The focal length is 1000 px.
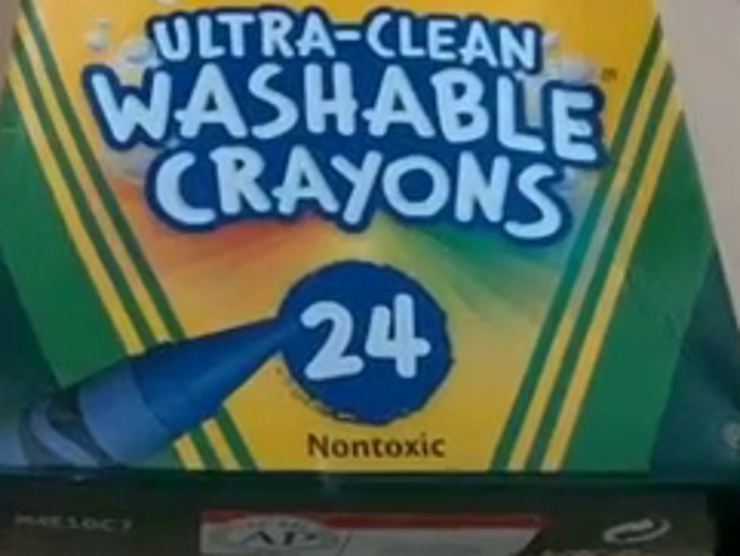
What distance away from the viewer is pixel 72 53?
9.5cm

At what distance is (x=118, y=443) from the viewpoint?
0.080 meters

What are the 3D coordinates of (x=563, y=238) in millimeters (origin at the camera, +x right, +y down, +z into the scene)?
(17, -4, 94)

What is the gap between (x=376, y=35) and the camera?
0.328ft

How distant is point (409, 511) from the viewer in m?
0.087

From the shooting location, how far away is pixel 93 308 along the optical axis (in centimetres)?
8.5

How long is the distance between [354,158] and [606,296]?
0.026m

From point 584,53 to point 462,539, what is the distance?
0.161 ft

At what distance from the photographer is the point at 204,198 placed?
3.56 inches

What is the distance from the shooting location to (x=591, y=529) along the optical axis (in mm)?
94

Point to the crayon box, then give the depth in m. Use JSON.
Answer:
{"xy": [339, 115], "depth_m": 0.096}

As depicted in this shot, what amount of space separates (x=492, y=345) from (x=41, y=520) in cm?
4.3

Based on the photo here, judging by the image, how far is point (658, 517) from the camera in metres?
0.091

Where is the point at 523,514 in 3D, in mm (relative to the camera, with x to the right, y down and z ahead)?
(13, 20, 89)

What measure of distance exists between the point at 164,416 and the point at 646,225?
4.7 centimetres
